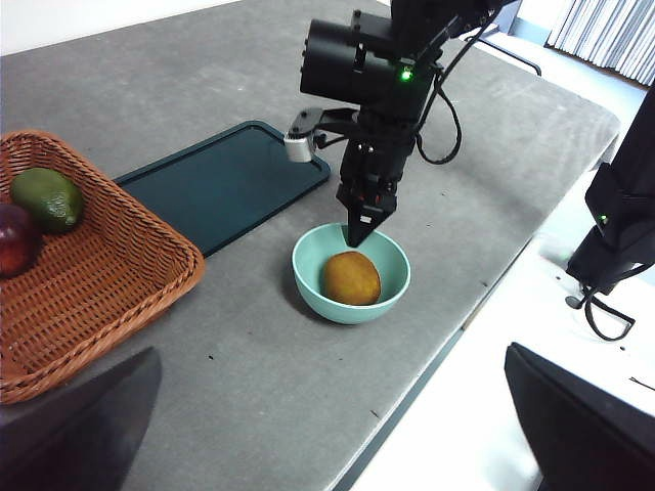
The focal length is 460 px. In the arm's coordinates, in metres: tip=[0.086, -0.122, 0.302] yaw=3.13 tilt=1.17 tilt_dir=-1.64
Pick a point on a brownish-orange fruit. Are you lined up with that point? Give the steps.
Brownish-orange fruit: pixel (350, 276)
Where the gripper would land if lowered straight down: below the image
Gap right in the image ≈ 0.043 m
Gap up in the image ≈ 0.245 m
Image right, in the arm's axes = (cos(yaw), sin(yaw)) = (cos(3.13), sin(3.13)) = (-1.000, 0.012)
Image up, in the arm's axes = (-sin(yaw), cos(yaw)) = (-0.012, -1.000)
Move = gap right · image right + gap up · image up = 0.043 · (-1.000, 0.012) + 0.245 · (-0.012, -1.000) = (-0.046, -0.244) m
New position = tip + move = (0.086, -0.122) + (-0.046, -0.244) = (0.040, -0.366) m
Distance to move = √((-0.046)² + (-0.244)²) = 0.248 m
Lined up (within 0.02 m)? 0.248 ≥ 0.02, so no
